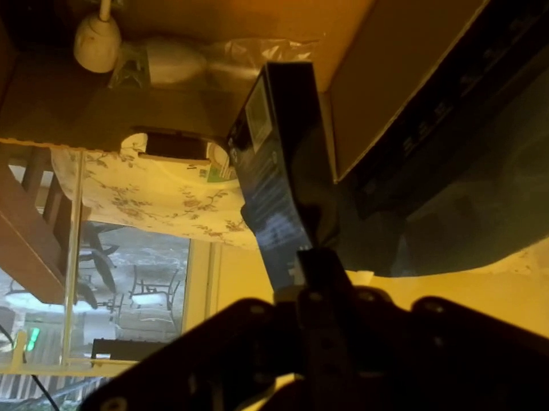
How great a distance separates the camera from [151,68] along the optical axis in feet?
1.12

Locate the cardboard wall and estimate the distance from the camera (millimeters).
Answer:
(406,80), 275 millimeters

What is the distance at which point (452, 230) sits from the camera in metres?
0.33

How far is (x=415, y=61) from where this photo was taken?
26.6 centimetres

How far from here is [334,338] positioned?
96 mm

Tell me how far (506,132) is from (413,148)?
0.06 meters

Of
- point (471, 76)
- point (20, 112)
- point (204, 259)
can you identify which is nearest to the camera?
point (471, 76)

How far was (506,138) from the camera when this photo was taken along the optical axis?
271 millimetres

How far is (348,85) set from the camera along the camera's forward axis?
0.36m

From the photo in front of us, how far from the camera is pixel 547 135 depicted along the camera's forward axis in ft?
0.83

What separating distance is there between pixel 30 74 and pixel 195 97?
0.13m

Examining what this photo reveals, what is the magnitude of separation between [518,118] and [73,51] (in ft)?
1.09

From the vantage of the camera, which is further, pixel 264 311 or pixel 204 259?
pixel 204 259

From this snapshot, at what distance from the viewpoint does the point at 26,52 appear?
0.33m

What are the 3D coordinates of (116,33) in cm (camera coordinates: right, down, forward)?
(-12.4, -13.5, 32.2)

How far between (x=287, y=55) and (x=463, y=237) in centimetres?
20.2

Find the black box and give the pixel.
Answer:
(275,171)

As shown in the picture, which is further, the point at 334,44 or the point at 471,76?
the point at 334,44

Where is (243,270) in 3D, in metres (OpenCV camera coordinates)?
(-0.072, 0.151, 0.963)
